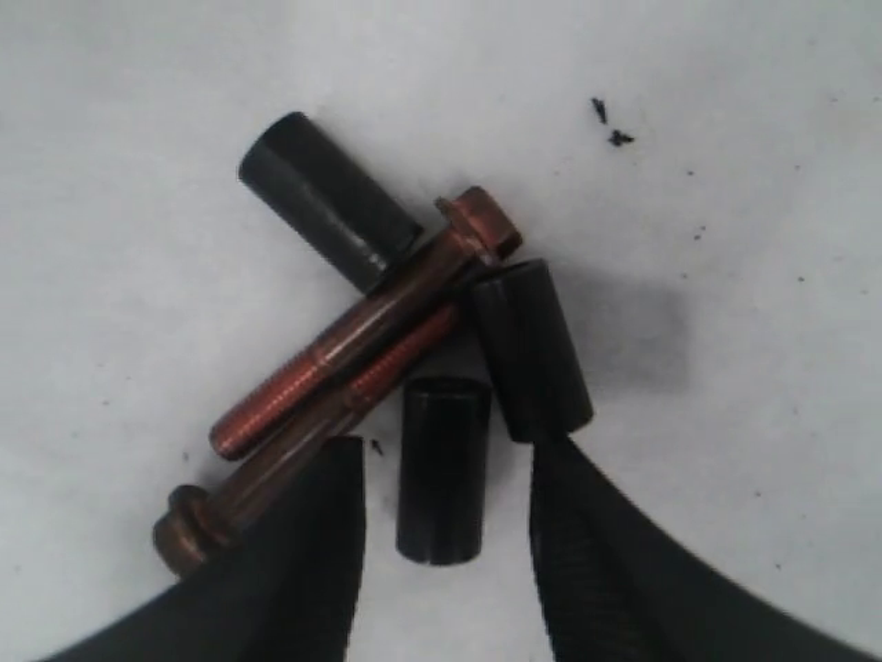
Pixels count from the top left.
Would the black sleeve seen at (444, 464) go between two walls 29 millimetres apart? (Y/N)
Y
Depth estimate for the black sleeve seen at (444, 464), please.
131 millimetres
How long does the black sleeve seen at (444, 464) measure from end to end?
36 millimetres
